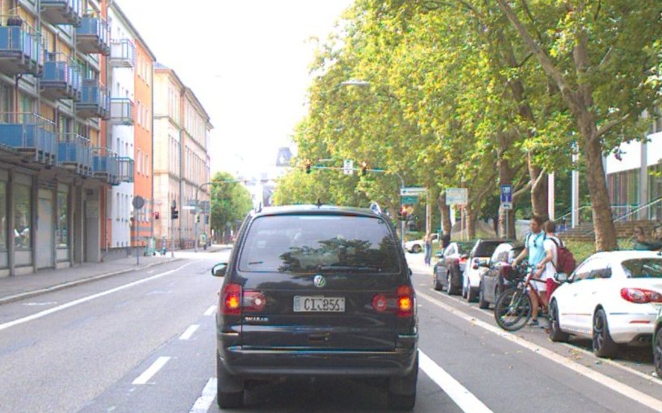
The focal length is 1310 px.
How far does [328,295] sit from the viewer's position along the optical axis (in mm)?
10527

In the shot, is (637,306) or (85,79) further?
(85,79)

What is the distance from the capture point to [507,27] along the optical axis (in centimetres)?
4476

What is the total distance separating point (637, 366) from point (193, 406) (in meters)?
7.08

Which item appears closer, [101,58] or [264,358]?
[264,358]

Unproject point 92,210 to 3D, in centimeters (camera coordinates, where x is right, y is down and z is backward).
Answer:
(-1147, 22, -6301)

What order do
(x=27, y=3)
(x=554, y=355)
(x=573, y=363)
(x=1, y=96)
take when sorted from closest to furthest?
(x=573, y=363), (x=554, y=355), (x=1, y=96), (x=27, y=3)

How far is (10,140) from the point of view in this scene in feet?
129

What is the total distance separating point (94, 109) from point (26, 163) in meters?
11.5

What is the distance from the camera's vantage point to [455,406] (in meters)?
11.8

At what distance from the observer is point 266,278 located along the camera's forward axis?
10.5 meters

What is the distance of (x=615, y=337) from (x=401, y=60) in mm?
41423

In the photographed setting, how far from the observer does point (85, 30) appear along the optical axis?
55533mm

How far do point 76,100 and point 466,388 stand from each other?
3963 cm

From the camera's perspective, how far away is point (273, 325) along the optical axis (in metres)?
10.5

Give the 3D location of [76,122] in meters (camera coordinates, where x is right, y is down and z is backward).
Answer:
(-10.74, -3.37, -55.42)

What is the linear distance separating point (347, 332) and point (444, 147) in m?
52.6

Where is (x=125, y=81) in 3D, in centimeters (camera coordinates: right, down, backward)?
(-1117, -649, -7166)

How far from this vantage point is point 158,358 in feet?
52.3

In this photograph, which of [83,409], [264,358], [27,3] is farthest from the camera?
[27,3]

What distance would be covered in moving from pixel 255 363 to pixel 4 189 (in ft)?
112

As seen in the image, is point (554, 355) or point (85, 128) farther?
point (85, 128)

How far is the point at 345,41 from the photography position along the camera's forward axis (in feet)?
244
